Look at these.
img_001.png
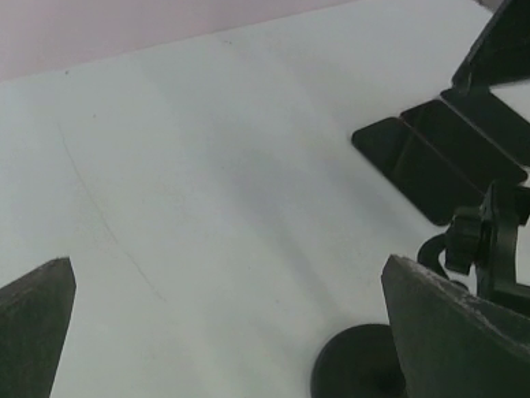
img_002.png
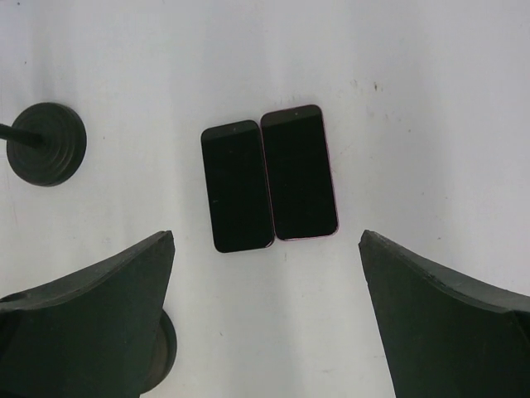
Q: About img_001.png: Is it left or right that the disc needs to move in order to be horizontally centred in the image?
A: Left
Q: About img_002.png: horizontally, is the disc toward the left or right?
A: Left
